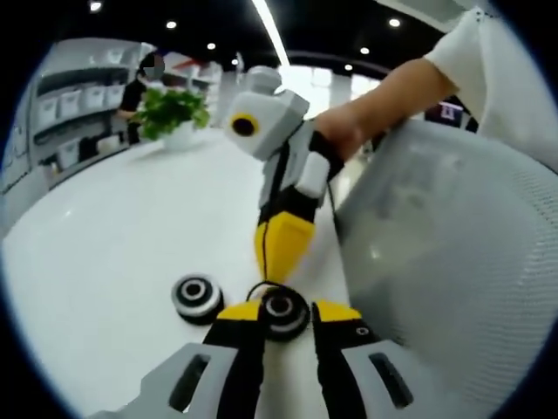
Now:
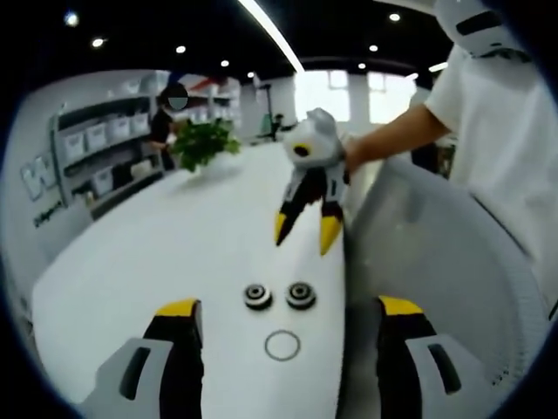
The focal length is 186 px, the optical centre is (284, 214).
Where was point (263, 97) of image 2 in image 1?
[243, 82]
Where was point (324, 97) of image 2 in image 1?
[305, 93]
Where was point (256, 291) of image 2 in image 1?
[196, 289]
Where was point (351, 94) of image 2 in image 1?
[333, 94]
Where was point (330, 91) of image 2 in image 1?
[312, 87]
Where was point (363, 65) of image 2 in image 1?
[349, 67]
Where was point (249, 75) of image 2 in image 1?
[234, 62]
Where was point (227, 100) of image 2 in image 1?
[207, 84]
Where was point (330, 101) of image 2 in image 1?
[310, 97]
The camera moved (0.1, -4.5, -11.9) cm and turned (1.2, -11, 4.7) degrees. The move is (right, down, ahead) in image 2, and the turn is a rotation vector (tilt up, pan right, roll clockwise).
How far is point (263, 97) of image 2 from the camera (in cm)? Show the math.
In image 1: (243, 82)
Lens distortion: too large to triangulate
Estimated depth ≈ 406.4 cm
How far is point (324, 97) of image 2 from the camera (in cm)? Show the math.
In image 1: (305, 93)
Lens distortion: too large to triangulate
Estimated depth ≈ 412.2 cm
